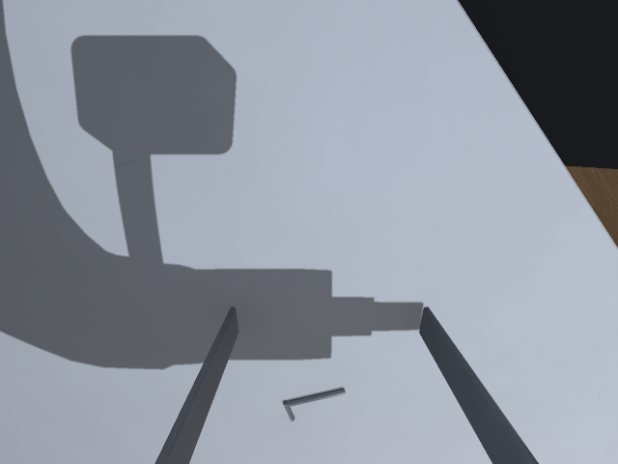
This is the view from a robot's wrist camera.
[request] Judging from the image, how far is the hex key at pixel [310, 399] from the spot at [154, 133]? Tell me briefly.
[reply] 18 centimetres
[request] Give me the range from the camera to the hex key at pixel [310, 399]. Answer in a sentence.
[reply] I'd say 17 centimetres.
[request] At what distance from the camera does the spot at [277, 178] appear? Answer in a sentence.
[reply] The spot at [277, 178] sits about 12 centimetres away.
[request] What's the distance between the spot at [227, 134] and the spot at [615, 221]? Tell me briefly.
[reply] About 130 centimetres.
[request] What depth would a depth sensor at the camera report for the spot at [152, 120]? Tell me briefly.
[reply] Roughly 11 centimetres from the viewpoint.
